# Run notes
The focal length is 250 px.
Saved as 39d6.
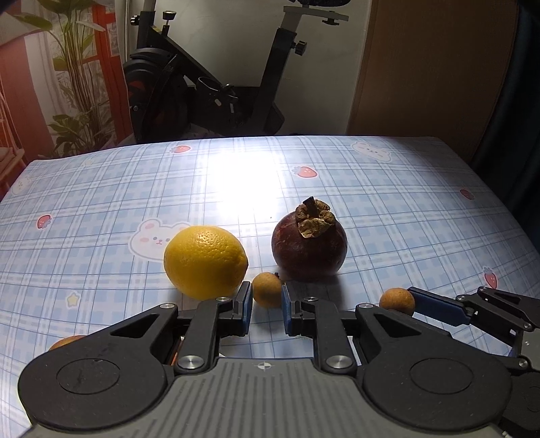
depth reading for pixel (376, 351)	3 inches.
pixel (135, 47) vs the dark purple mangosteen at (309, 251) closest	The dark purple mangosteen at (309, 251).
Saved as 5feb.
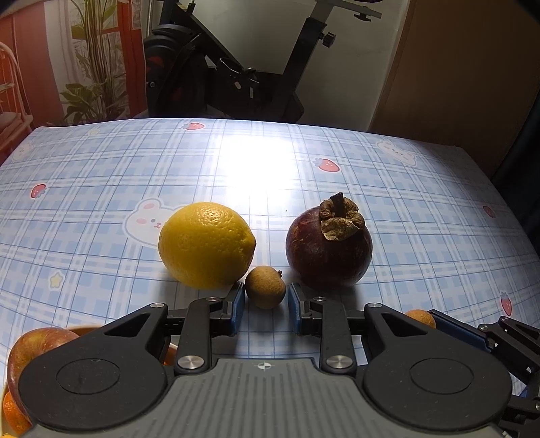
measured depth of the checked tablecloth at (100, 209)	8 inches.
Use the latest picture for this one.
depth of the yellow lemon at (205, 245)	5 inches.
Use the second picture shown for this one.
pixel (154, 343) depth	3 inches.
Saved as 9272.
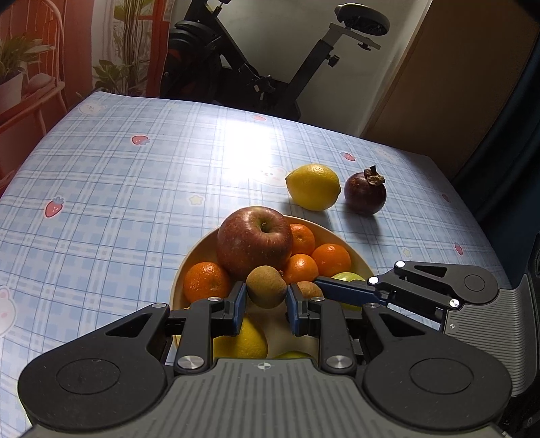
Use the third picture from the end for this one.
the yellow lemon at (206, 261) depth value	6 inches.
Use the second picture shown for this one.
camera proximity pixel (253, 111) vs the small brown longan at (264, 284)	The small brown longan at (264, 284).
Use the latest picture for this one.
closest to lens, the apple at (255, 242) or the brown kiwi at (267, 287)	The brown kiwi.
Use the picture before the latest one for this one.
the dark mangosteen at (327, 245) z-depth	6 inches.
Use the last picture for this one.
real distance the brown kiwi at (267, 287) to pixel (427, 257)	12 inches.
